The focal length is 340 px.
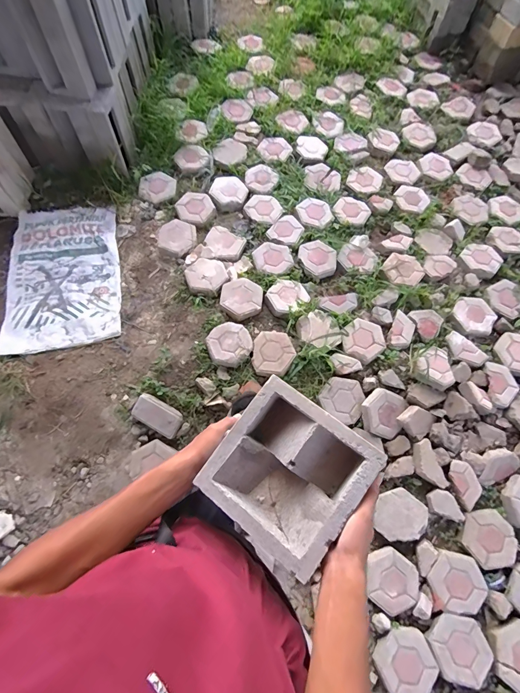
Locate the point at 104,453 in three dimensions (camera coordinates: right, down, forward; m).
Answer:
(-0.661, 0.453, 1.430)

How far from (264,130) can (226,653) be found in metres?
2.389

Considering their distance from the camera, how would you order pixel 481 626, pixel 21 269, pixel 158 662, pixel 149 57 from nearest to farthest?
pixel 158 662 < pixel 481 626 < pixel 21 269 < pixel 149 57

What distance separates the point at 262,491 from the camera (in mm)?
514

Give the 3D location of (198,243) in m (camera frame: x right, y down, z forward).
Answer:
(-0.316, -0.529, 1.730)

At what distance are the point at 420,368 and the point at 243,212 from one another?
1204 millimetres

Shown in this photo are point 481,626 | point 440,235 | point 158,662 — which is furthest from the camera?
point 440,235

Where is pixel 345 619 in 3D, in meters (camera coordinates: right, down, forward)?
(0.100, 0.317, 0.391)

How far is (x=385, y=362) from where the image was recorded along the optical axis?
1.555 metres

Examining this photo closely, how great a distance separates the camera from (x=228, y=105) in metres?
2.136

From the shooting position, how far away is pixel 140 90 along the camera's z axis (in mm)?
1910

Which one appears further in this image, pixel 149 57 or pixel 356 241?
pixel 149 57

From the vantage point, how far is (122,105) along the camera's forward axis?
1751 millimetres

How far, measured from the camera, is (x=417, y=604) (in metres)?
1.275

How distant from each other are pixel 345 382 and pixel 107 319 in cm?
113.2

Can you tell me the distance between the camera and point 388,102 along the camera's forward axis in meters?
2.210

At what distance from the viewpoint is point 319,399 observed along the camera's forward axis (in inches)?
58.22

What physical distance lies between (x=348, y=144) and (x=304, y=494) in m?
2.186

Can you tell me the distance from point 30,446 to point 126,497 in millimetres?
1258

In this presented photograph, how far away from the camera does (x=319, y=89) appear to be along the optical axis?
2.209 m

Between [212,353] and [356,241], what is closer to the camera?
[212,353]

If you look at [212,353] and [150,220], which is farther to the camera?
[150,220]

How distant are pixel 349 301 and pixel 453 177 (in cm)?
110.8
